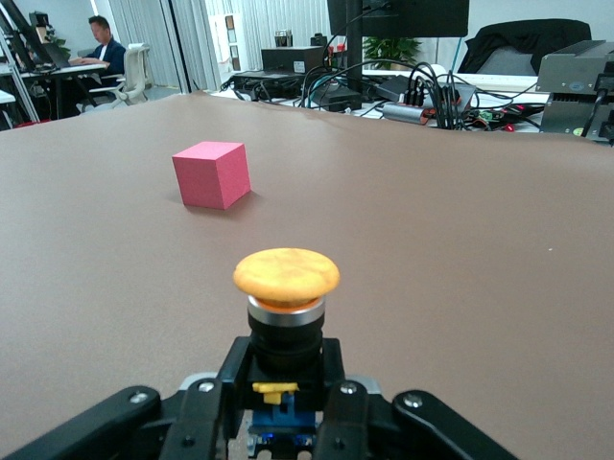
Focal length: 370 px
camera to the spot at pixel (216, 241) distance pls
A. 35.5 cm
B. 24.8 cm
A
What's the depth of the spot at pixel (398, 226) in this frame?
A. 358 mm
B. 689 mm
A
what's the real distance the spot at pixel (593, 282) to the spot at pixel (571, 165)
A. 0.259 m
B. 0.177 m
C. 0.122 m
A
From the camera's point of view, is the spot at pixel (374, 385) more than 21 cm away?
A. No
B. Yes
A
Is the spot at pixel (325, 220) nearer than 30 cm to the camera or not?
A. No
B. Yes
A
